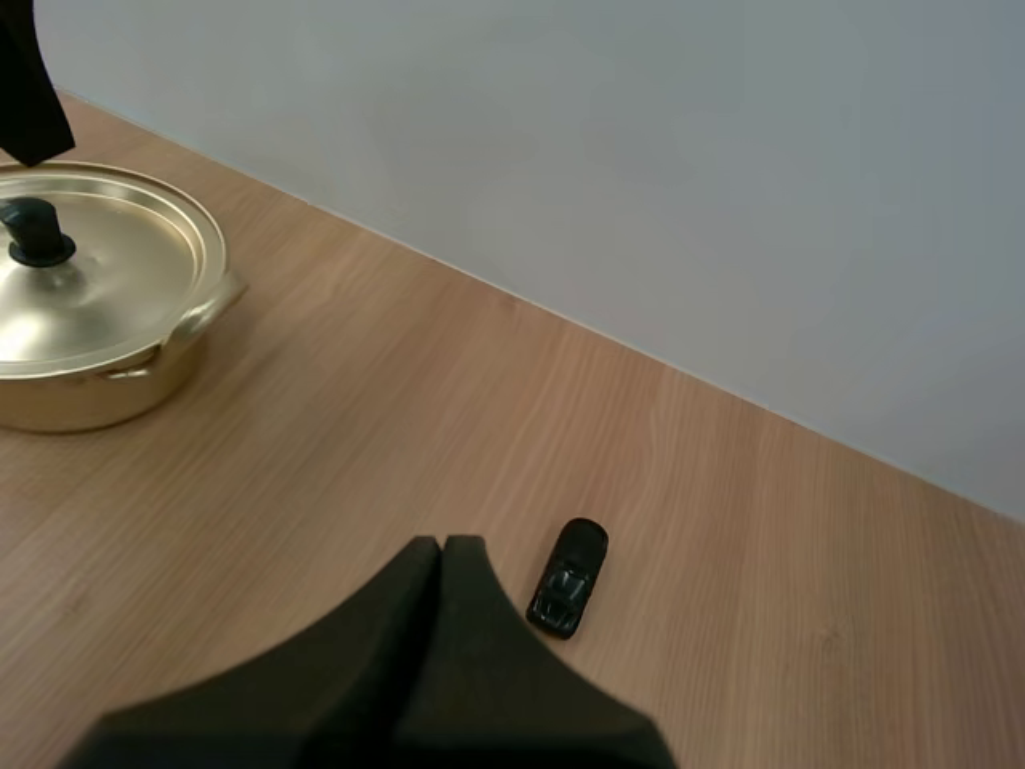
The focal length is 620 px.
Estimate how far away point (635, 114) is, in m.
0.360
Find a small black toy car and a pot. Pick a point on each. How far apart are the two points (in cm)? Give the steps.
Small black toy car: at (567, 596), depth ≈ 32.2 cm
Pot: at (80, 313), depth ≈ 29.4 cm
Difference in the image plane ≈ 27.6 cm
Depth difference = 32.2 - 29.4 = 2.8 cm
Straight-line distance = sqrt(difference in the image plane^2 + depth difference^2) = sqrt(27.6^2 + 2.8^2) = 27.7 cm
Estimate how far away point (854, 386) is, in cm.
43.1
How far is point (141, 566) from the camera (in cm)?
29.7
